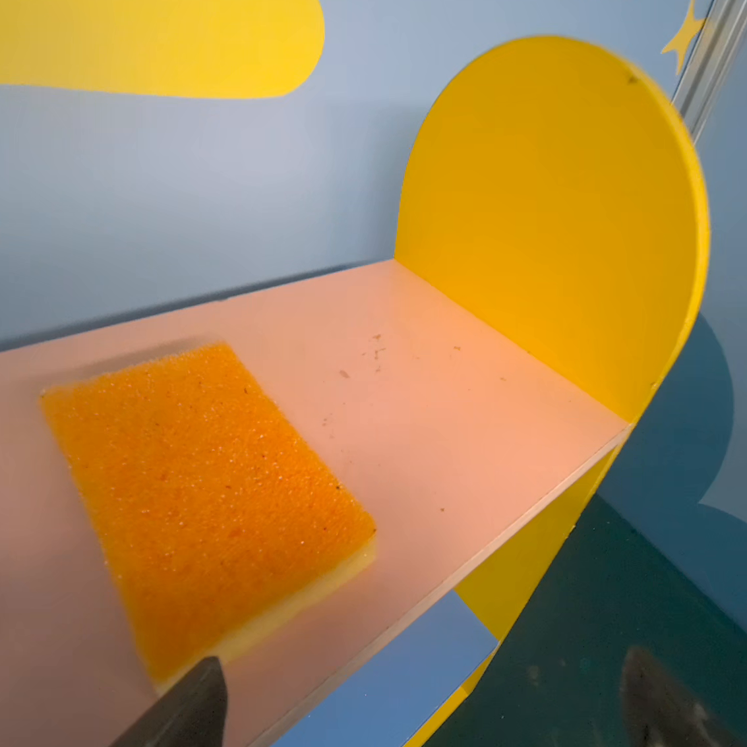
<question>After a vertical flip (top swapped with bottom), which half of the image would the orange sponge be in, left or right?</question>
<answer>left</answer>
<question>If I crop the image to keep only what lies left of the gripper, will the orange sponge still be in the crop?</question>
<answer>yes</answer>
